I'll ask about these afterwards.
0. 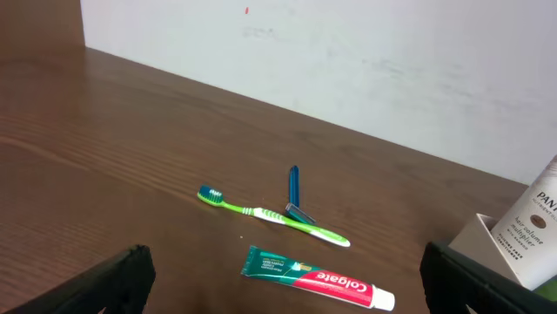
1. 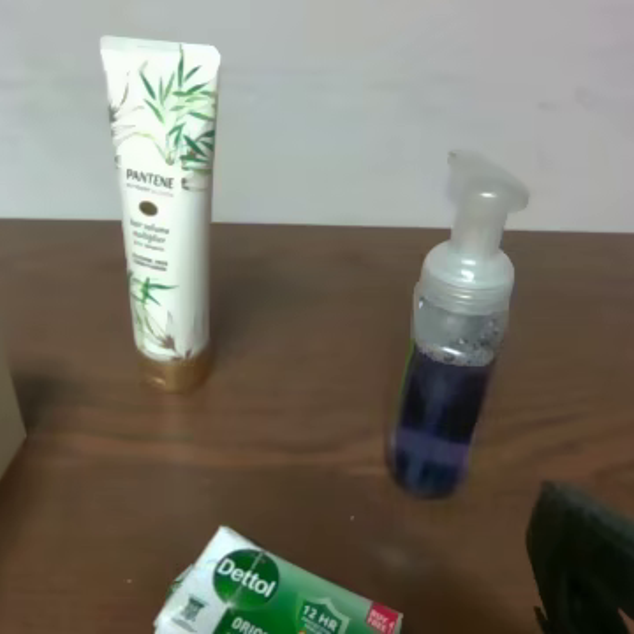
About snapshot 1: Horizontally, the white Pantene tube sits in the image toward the left.
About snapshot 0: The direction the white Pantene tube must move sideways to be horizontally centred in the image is left.
